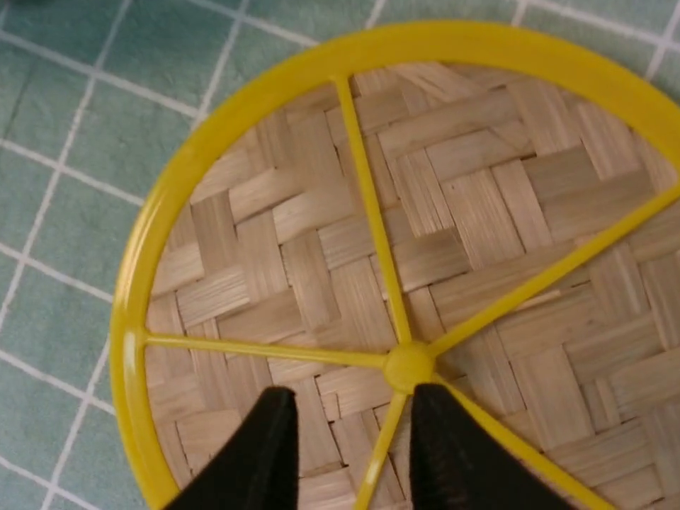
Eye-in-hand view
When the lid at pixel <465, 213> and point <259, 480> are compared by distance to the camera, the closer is point <259, 480>.
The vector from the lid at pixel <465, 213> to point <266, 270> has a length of 2.6 inches.
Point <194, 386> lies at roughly 8.6 inches from the camera.
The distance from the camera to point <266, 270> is 8.4 inches.
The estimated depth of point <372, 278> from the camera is 8.1 inches.
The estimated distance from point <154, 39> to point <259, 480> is 8.0 inches.
